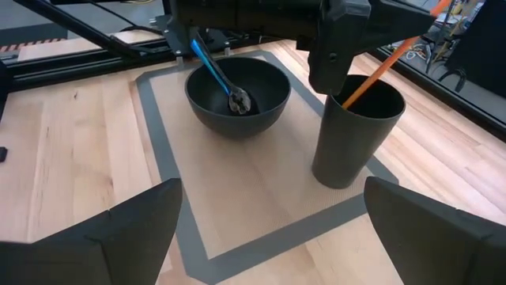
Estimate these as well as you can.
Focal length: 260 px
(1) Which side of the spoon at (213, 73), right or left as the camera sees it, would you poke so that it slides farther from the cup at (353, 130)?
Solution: right
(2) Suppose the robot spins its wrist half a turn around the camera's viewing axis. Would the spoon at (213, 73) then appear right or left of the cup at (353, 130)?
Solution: right
